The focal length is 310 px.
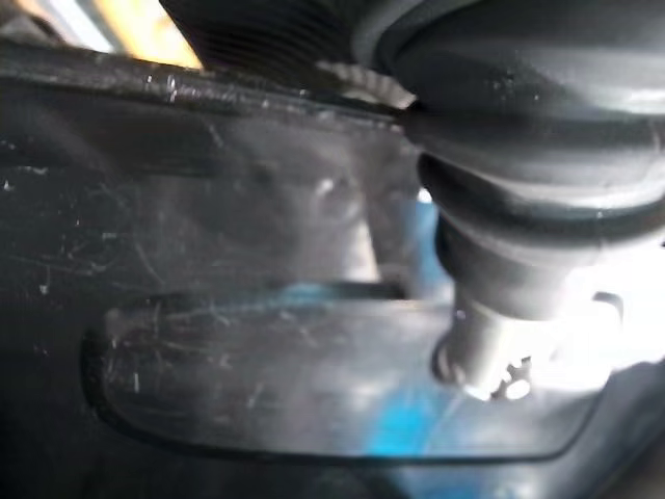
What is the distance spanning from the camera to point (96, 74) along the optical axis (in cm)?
9.5

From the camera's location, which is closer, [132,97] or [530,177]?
[530,177]

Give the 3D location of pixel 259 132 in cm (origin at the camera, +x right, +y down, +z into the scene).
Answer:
(-3.0, -4.6, 11.6)

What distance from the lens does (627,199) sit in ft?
0.198

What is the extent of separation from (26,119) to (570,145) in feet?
0.499

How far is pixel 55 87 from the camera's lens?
0.098m

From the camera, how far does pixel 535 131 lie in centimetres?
5.4

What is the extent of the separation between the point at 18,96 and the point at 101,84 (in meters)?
0.027

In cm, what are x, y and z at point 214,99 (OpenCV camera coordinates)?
(-4.0, -5.0, 10.0)

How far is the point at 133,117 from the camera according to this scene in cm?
11.2

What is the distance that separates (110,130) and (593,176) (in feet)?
0.500

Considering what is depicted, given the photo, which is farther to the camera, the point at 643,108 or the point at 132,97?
the point at 132,97

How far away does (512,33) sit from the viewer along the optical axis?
1.91 inches

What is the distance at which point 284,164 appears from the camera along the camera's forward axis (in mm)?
134

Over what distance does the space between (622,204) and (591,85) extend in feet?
0.077

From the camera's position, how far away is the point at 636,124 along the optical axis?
0.050 m

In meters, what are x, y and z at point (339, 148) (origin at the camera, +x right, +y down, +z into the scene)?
(-0.001, -0.039, 0.111)

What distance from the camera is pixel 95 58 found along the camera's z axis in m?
0.092

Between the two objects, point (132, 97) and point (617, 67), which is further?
point (132, 97)

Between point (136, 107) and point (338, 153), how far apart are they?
68mm
